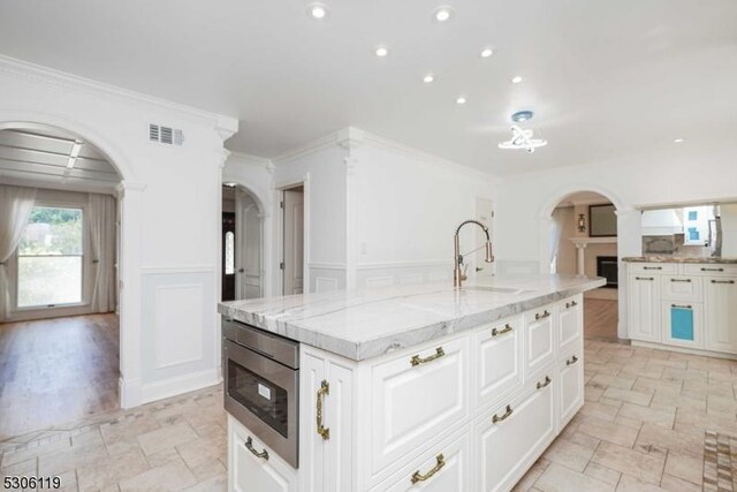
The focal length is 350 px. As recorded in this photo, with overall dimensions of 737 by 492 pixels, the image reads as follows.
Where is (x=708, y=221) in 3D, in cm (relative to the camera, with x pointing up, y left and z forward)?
(31, -442, 448)

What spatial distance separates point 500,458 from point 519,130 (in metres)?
2.76

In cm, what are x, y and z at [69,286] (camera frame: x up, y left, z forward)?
(-76, 567, 654)

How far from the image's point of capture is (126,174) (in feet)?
9.21

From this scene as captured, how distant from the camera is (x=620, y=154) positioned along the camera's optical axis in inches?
183

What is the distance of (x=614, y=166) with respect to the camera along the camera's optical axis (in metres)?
4.86

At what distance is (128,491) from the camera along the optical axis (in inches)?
70.5

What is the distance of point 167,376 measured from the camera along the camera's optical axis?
2.99 metres

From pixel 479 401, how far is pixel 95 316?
755cm

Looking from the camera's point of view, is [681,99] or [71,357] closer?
[681,99]

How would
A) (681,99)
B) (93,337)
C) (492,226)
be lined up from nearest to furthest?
(681,99) < (93,337) < (492,226)

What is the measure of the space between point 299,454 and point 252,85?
2.60 metres

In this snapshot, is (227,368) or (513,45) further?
(513,45)

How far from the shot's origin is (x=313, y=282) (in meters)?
4.18

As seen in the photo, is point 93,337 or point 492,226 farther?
point 492,226

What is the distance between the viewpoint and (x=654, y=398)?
114 inches

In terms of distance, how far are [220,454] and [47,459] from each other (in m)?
1.01

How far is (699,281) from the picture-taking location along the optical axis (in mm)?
4035

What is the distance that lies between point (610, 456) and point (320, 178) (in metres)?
3.52

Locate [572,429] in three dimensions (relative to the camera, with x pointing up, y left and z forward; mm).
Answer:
(-1271, -1419, 2395)

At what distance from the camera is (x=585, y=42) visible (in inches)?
84.2

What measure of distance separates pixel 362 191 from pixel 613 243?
714cm

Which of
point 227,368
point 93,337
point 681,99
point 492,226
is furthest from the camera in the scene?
point 492,226
